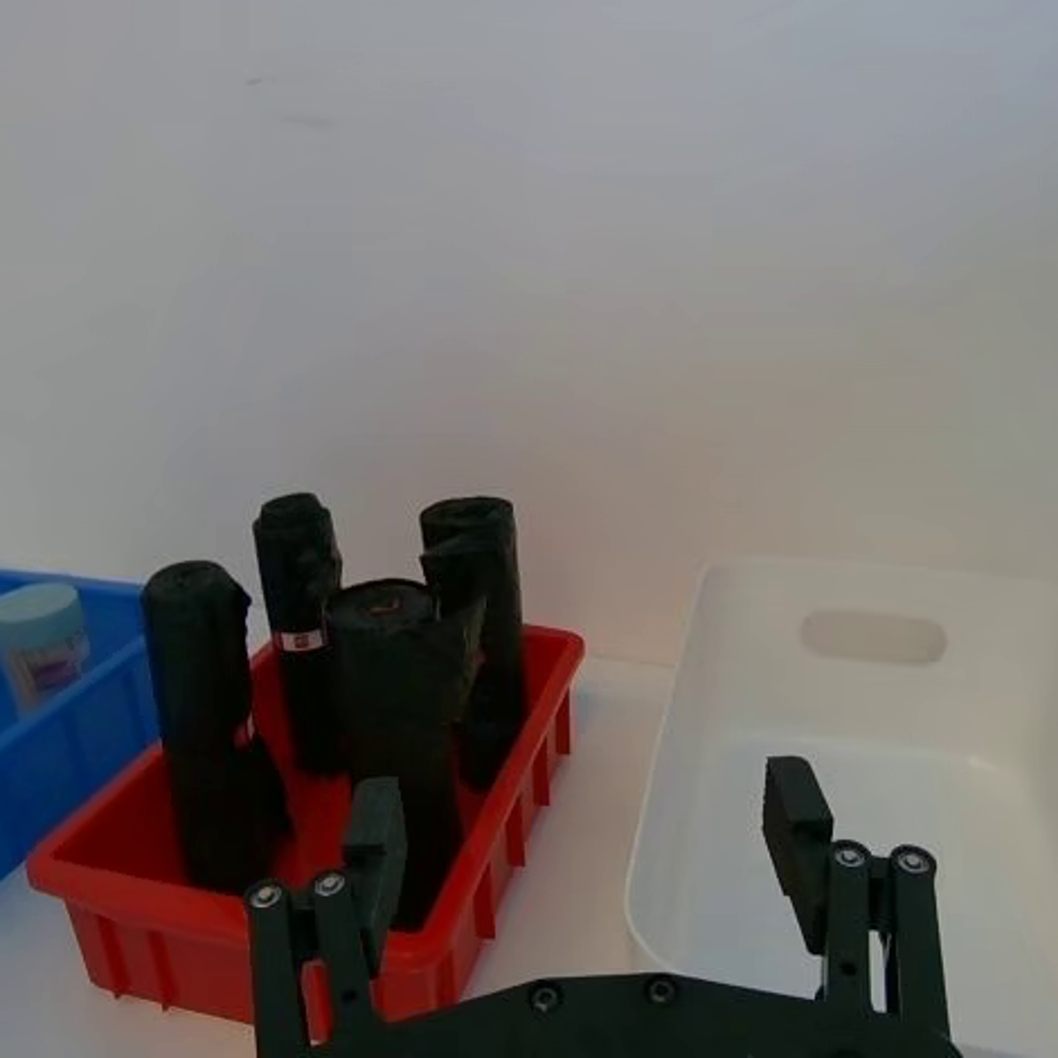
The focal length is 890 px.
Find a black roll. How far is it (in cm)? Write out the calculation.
Position in the image: (230, 800)
Opposite edges: (162, 736), (250, 720)
Span in pixels = sqrt((250 - 162)^2 + (736 - 720)^2) = 89 px
True span ≈ 3.6 cm
Distance from the camera = focal length * true span / span in pixels = 890 * 3.6 / 89 = 36.0 cm
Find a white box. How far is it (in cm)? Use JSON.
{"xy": [960, 714], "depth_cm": 49.5}
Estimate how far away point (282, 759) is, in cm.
49.9
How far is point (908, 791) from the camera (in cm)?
48.1
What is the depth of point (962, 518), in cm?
52.3
